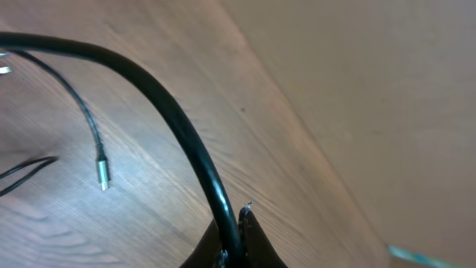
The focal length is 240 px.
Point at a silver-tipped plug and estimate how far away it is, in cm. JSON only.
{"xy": [101, 162], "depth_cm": 39.0}
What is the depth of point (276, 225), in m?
0.630
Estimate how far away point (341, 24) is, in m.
0.477
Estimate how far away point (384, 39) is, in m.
0.457
